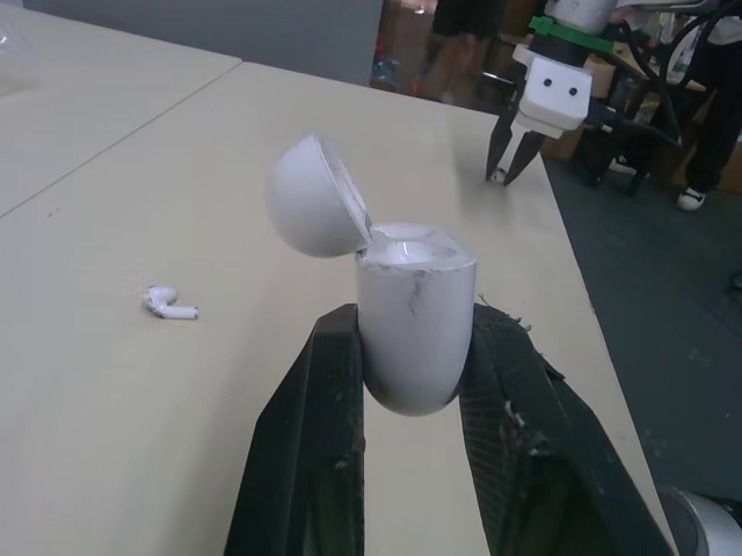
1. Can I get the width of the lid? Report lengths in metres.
0.015 m
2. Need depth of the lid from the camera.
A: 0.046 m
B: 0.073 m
B
